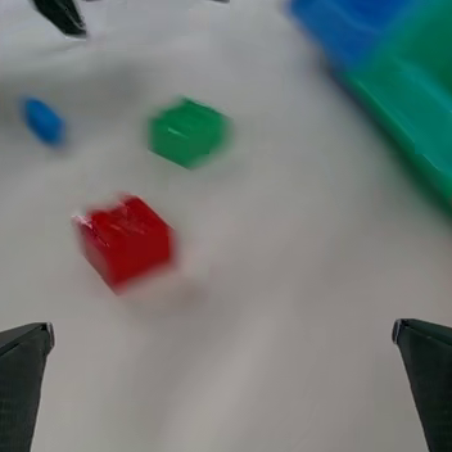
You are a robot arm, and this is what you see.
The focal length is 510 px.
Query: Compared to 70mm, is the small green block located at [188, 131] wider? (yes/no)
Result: no
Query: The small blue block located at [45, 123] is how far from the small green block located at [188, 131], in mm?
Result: Somewhere around 82mm.
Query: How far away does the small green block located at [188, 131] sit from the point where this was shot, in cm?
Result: That's 26.4cm.
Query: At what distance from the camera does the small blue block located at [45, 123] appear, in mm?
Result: About 281mm.
